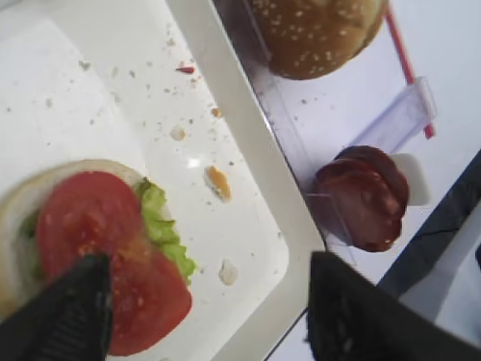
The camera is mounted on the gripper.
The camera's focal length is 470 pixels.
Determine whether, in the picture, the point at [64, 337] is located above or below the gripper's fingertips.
Below.
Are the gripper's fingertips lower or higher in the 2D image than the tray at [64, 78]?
Lower.
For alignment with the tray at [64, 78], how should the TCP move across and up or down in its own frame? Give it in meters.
Left 0.068 meters, up 0.032 meters.
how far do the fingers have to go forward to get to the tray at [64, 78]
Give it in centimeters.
~12.5 centimeters.
